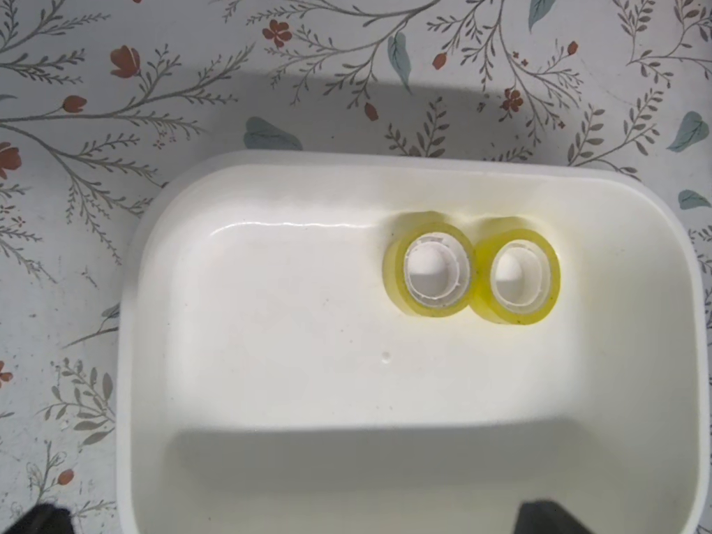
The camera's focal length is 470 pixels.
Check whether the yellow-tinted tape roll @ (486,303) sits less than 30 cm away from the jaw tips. yep
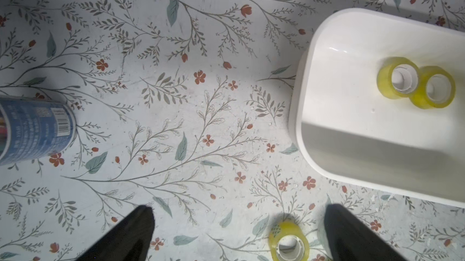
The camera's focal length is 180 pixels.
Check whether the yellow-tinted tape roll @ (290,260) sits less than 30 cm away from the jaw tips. yep
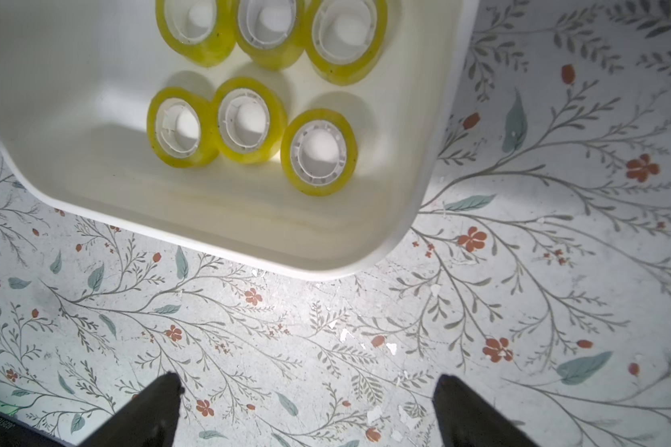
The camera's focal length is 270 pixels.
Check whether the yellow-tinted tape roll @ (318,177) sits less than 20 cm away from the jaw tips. yep
